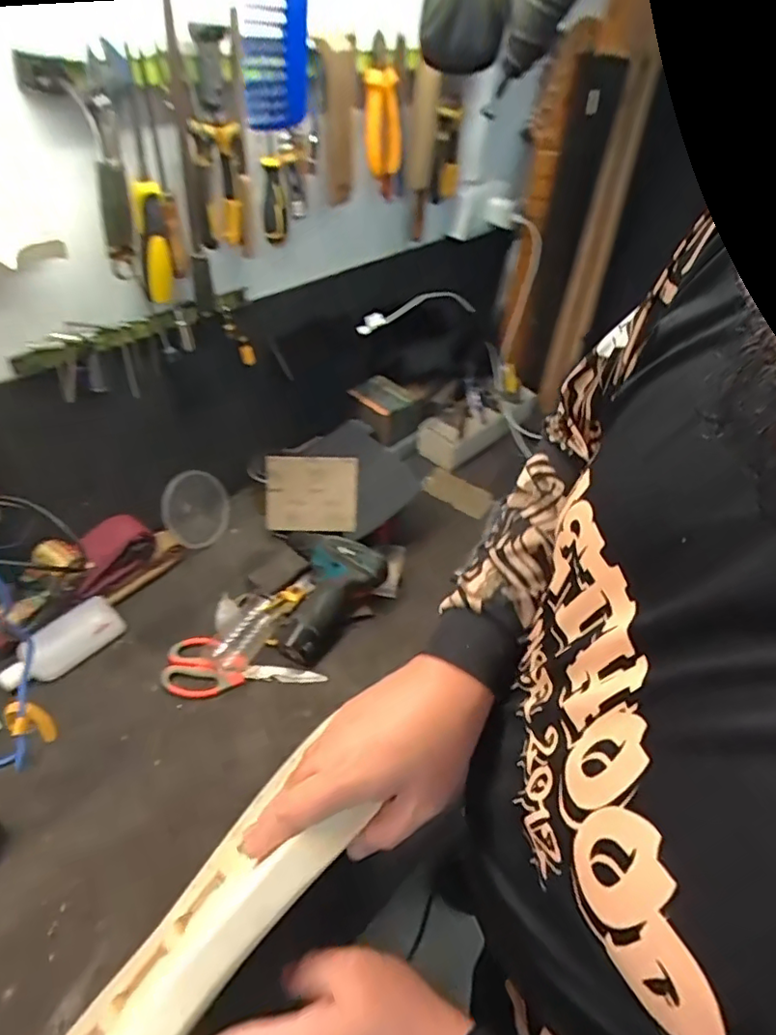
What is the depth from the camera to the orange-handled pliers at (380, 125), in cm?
75.5
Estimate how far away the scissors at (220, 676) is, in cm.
76.2
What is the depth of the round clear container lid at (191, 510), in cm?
90.7
